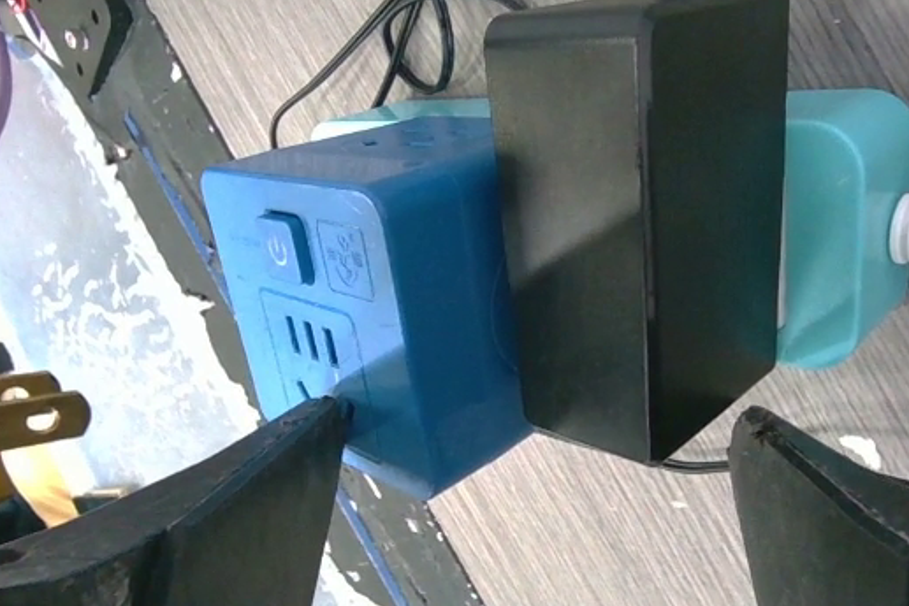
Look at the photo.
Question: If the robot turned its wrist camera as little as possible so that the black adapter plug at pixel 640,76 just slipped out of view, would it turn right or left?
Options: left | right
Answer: left

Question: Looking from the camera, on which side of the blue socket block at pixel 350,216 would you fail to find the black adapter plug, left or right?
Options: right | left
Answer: left

